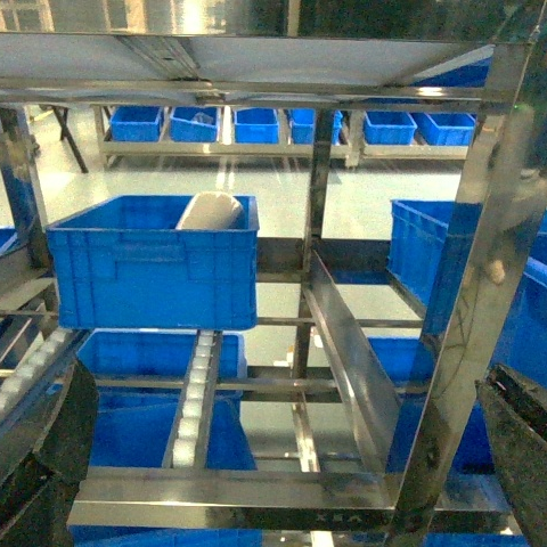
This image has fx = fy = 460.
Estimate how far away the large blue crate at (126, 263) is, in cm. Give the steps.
True span: about 30.6 cm
Edges: (55, 263), (255, 263)
Apparent span = 255 - 55 = 200 px
Depth = focal length * true span / apparent span = 460 * 30.6 / 200 = 70.4 cm
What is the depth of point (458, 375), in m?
0.334
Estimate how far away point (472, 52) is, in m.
0.290
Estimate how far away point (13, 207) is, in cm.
106.8
